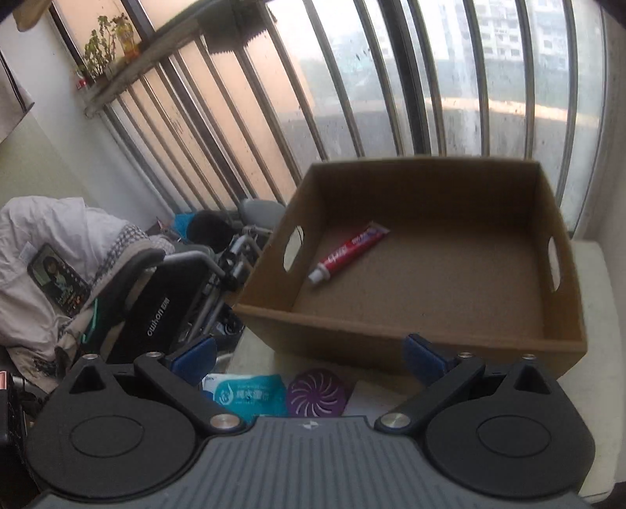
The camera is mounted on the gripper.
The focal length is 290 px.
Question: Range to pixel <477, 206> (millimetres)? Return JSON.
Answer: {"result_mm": 378}

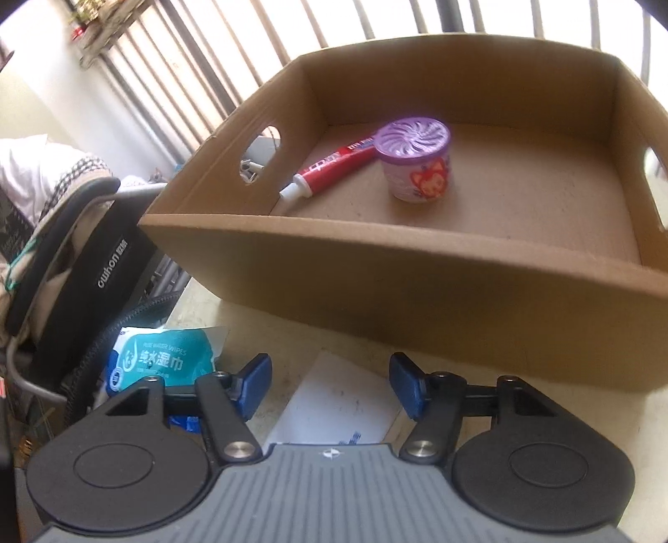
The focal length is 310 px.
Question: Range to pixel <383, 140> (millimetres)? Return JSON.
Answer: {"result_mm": 224}

